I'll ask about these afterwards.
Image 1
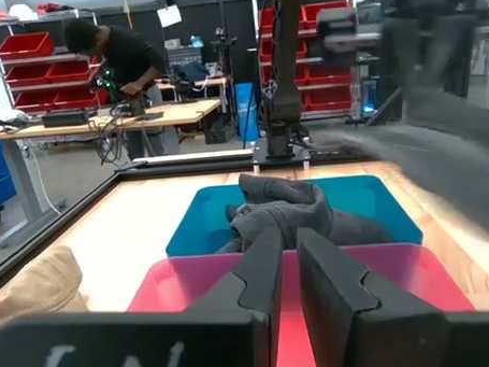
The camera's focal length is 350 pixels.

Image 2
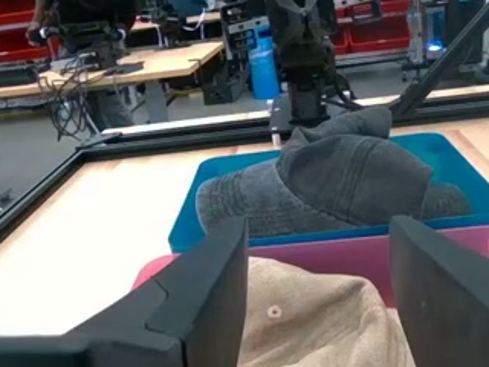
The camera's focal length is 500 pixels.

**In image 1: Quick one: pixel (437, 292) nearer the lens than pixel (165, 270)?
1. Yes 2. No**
1. Yes

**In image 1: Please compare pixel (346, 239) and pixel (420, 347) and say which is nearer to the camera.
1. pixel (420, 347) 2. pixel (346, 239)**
1. pixel (420, 347)

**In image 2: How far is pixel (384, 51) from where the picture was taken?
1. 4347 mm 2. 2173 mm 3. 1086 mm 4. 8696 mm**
1. 4347 mm

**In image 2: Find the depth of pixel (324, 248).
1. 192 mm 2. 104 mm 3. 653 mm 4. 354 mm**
4. 354 mm

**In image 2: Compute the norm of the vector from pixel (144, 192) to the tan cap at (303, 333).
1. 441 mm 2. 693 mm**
1. 441 mm

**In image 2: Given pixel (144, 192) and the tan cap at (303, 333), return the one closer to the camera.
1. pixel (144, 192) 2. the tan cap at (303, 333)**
2. the tan cap at (303, 333)

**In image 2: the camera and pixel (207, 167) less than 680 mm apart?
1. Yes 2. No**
1. Yes

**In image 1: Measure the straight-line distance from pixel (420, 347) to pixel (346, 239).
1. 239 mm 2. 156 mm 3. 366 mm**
3. 366 mm

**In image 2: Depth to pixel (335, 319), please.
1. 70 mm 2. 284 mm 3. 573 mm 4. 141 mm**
2. 284 mm

